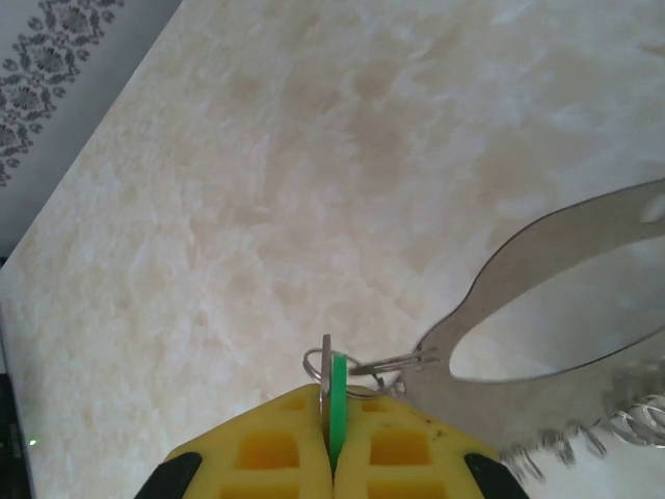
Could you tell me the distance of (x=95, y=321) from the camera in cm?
42.6

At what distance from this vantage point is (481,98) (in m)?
0.265

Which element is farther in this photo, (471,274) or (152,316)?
(152,316)

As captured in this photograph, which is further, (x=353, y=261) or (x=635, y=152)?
(x=353, y=261)

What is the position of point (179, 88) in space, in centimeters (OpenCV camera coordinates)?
(-17.5, -18.7, 46.2)

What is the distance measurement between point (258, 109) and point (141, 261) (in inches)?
7.50

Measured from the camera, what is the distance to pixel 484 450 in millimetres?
64

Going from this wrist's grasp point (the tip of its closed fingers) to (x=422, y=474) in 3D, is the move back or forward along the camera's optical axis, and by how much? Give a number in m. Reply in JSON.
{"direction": "back", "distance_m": 0.035}

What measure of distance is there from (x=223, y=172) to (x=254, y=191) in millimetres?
49

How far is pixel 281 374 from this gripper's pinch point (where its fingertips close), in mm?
206

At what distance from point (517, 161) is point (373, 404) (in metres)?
0.209

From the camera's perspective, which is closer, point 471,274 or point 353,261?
point 471,274

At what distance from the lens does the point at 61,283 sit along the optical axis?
485 mm

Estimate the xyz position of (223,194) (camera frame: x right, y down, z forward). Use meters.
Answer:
(-0.099, -0.054, 0.372)

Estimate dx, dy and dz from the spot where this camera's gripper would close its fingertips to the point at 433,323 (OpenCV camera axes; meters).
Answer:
(0.059, 0.006, 0.149)

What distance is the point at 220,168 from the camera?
1.261 ft

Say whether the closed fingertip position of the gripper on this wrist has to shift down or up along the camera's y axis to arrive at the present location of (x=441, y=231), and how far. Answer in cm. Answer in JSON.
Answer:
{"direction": "up", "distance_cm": 4.9}

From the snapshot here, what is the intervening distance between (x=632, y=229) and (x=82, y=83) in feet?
2.090

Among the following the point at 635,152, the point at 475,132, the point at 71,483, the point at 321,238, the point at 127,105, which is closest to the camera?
the point at 635,152

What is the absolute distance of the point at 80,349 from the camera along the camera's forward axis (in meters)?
0.427

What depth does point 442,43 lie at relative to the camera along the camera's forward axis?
0.292 meters

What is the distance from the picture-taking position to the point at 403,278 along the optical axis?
10.26 inches

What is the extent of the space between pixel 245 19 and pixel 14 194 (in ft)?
1.401

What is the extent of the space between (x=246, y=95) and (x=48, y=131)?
13.80 inches

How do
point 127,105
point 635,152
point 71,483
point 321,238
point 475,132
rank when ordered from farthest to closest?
point 127,105
point 71,483
point 321,238
point 475,132
point 635,152

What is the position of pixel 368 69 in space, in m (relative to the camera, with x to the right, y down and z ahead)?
(0.028, -0.146, 0.322)

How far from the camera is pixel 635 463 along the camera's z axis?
0.591 ft
